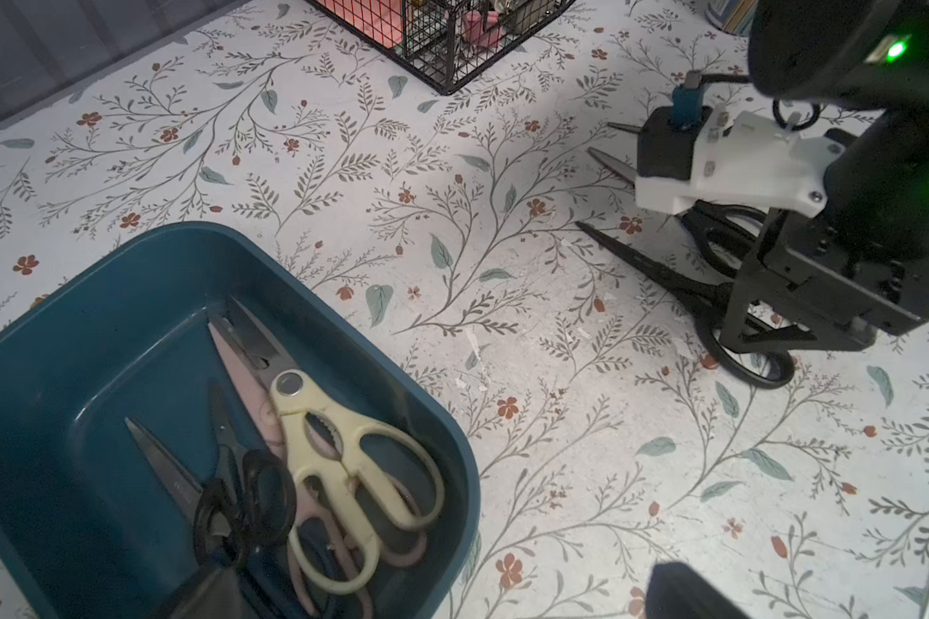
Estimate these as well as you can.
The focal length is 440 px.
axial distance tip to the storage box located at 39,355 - 143 millimeters
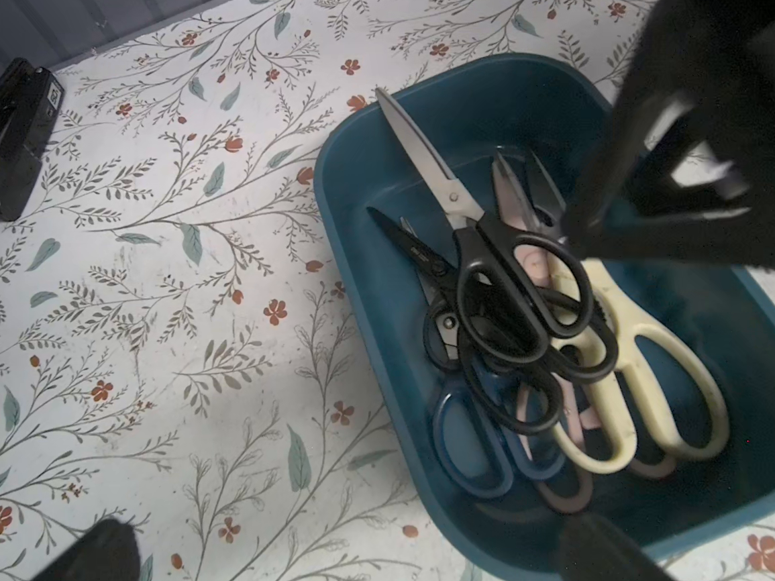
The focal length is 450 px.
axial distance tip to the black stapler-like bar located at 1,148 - 331 millimeters
